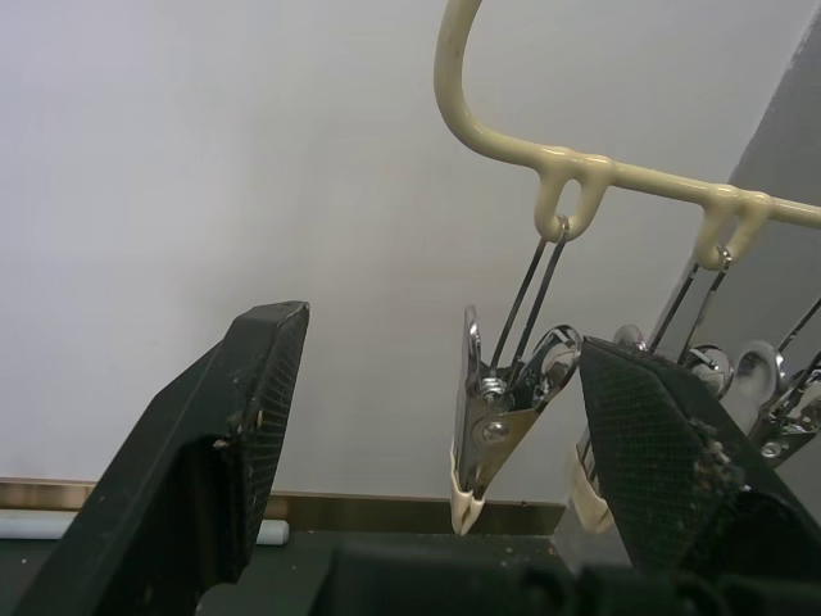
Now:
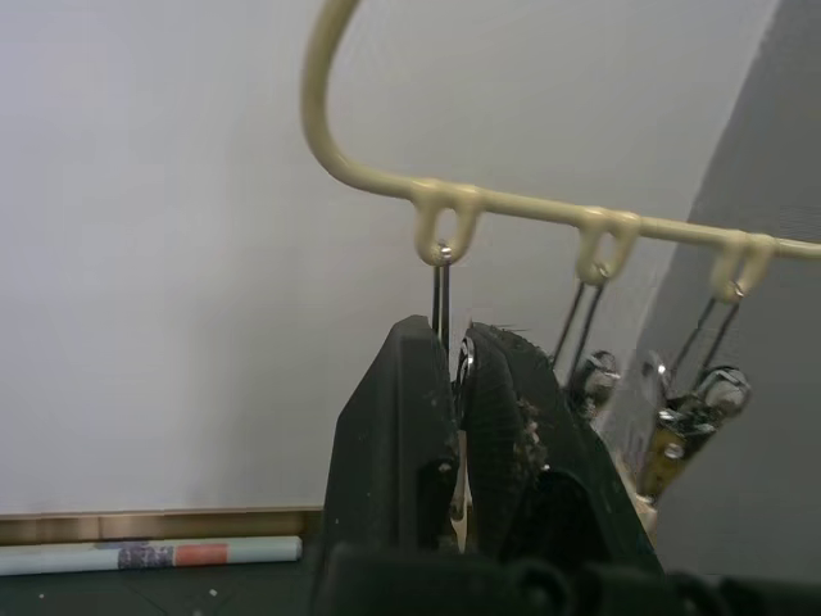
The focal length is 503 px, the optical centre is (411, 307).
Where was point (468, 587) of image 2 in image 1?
on the gripper
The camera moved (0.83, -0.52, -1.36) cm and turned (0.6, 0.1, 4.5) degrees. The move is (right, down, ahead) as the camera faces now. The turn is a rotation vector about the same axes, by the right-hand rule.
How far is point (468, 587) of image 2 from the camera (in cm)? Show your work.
Same point in image 1: it moves with the camera, so can't triangulate
Depth by eye: about 4.8 cm
